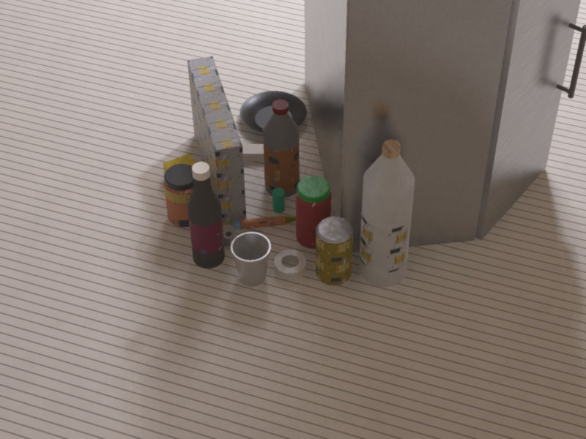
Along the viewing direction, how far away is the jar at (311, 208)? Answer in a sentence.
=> By my estimate, the jar at (311, 208) is 2.08 metres from the camera.
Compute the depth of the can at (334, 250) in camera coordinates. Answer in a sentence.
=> The depth at the can at (334, 250) is 2.03 metres.
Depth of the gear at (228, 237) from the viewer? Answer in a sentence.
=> The camera is separated from the gear at (228, 237) by 2.16 metres.
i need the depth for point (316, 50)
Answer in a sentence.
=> Along the camera's viewing axis, point (316, 50) is 2.23 metres out.
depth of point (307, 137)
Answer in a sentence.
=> Along the camera's viewing axis, point (307, 137) is 2.38 metres out.
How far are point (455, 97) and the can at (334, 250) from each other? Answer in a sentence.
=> Between point (455, 97) and the can at (334, 250), the distance is 0.35 metres.
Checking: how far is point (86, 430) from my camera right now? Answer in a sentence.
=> The distance between the camera and point (86, 430) comes out to 1.89 metres.
